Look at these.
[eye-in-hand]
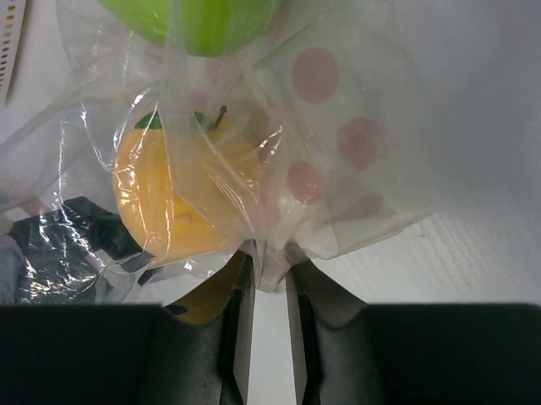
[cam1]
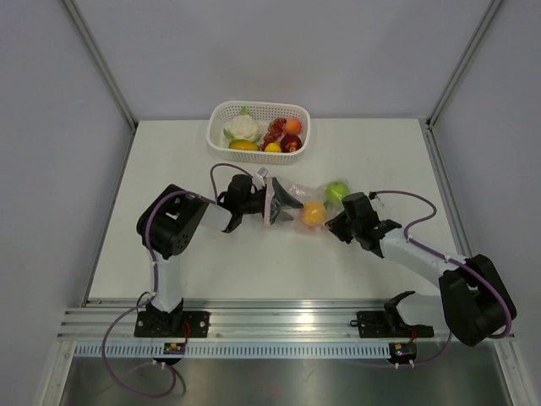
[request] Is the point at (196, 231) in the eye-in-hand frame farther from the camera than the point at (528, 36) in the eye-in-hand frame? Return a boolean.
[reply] true
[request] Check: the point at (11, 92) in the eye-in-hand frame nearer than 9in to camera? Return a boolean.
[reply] false
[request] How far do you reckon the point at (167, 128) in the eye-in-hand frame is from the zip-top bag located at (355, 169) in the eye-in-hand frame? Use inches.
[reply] about 3.7in
